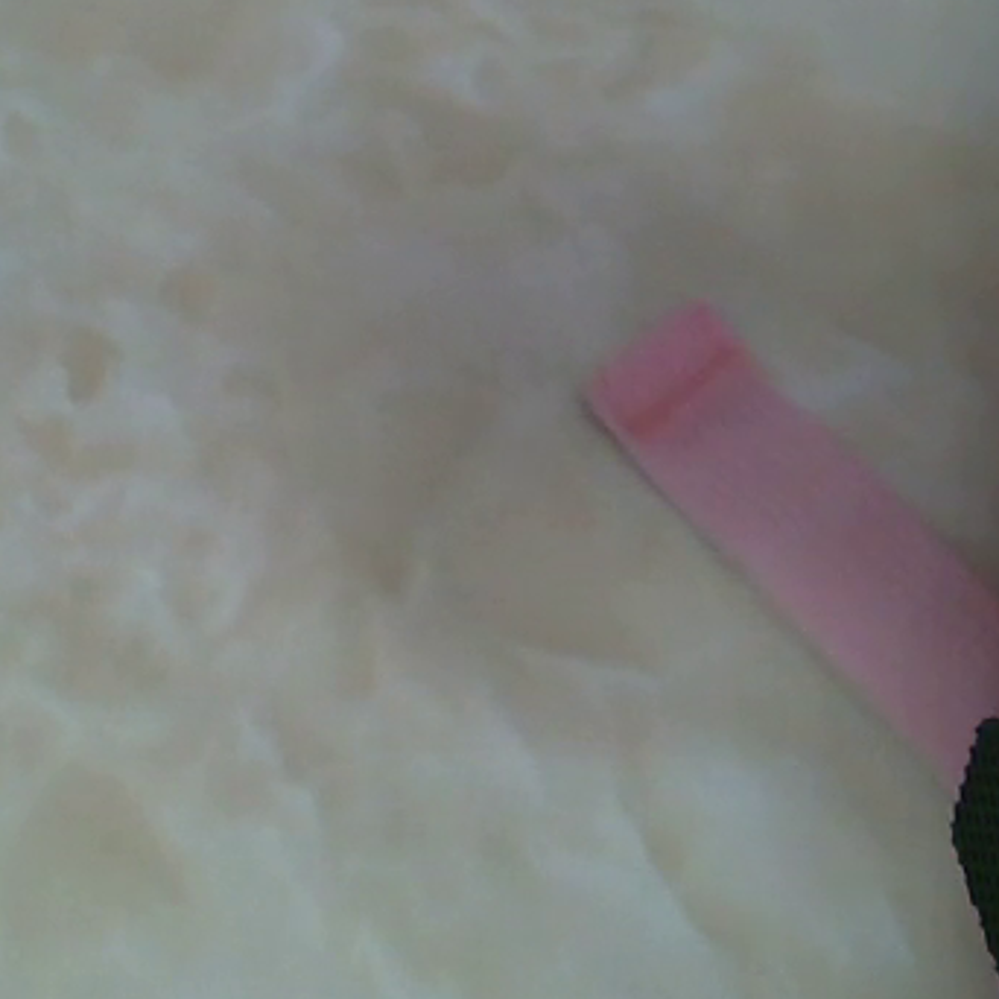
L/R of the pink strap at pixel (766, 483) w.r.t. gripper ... right
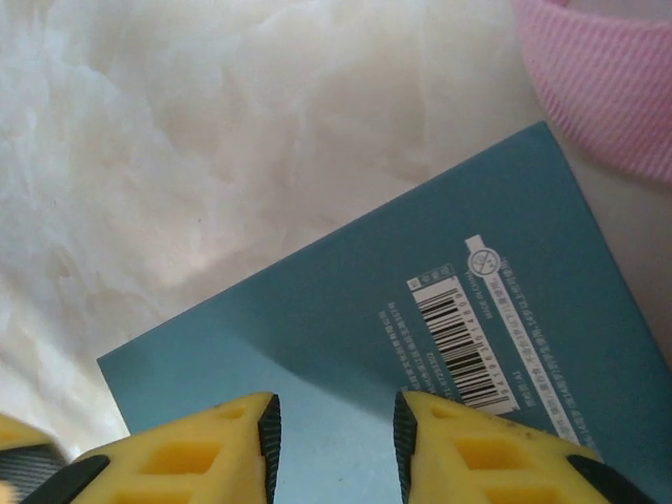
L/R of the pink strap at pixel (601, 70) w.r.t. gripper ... right
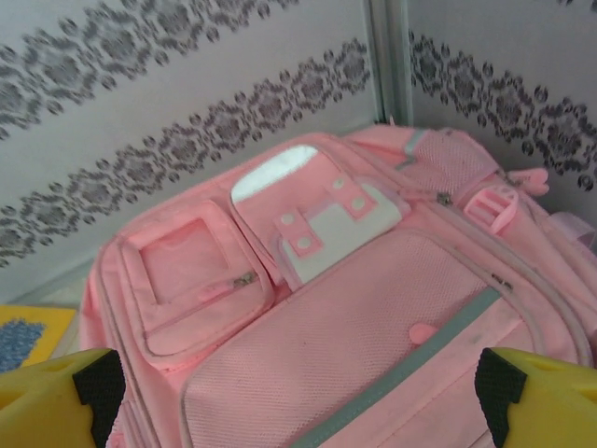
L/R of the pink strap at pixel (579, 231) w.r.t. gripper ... right
